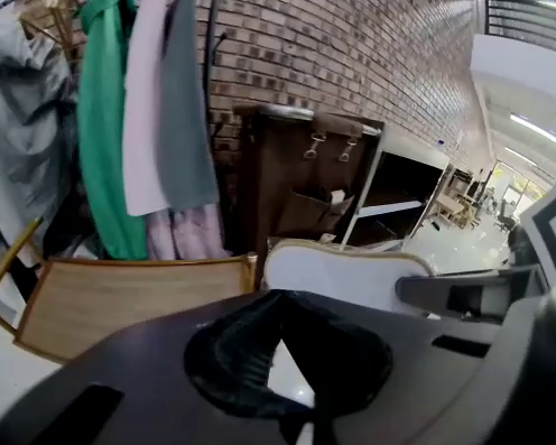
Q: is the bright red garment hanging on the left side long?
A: there's no bright red garment there, but the long bright one hanging on the left is green.
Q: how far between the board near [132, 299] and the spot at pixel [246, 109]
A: Approximately 54.5 centimeters
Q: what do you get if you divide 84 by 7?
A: 84 divided by 7 is 12.
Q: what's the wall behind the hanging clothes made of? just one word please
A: brick.
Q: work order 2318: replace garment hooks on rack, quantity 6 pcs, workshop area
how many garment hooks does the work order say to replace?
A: the work order says to replace 6 pcs.
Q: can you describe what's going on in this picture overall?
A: it's an indoor space with a brick wall and clothes hanging on the left, including green, pink and grey ones. a brown fabric-looking piece with metal clasps hangs in the middle, with a tan framed panel and a white rounded board below. the dark gripper fills the bottom, and a bright room with furniture is visible off to the right.
